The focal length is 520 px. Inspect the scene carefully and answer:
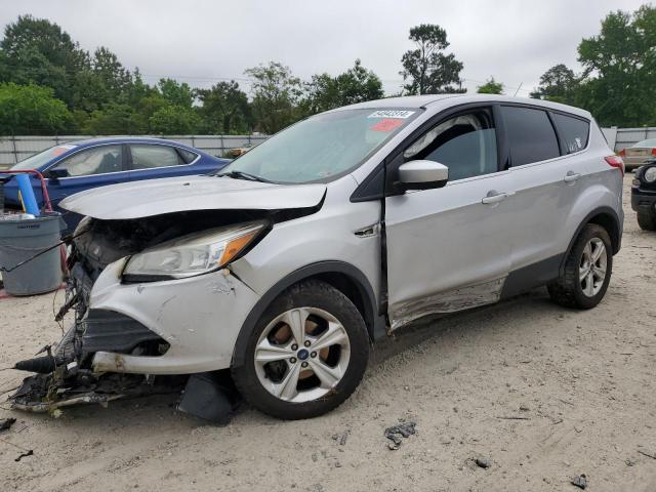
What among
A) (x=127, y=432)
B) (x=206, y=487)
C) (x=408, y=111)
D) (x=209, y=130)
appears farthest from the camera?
(x=209, y=130)

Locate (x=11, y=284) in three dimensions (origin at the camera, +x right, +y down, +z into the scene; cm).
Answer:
(-320, 39, 522)

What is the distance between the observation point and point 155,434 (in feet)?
8.86

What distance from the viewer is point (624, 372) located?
3367 mm

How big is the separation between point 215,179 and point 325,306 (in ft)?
3.97

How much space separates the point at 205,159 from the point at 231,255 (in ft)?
21.2

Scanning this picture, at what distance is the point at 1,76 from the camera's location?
6362cm

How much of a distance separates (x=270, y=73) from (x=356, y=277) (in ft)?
141

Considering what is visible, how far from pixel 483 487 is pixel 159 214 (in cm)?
189

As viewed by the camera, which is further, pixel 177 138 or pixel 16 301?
pixel 177 138

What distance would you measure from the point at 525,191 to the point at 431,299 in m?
1.15

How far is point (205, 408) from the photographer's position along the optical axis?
2.63 m

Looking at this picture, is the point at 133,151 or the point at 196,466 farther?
the point at 133,151

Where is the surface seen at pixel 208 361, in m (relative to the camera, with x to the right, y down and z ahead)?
(-0.57, 0.55, 2.44)

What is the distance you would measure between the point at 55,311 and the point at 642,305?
537 cm

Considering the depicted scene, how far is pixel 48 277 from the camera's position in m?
5.37

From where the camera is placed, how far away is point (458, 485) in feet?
7.53

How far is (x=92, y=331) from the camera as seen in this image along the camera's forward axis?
2.40m

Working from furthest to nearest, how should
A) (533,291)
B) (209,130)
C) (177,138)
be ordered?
(209,130), (177,138), (533,291)

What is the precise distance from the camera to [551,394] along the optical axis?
121 inches

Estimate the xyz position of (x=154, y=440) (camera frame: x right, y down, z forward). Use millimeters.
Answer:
(-890, 995, 2646)

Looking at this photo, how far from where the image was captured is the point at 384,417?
2.84 metres

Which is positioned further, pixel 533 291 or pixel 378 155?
pixel 533 291
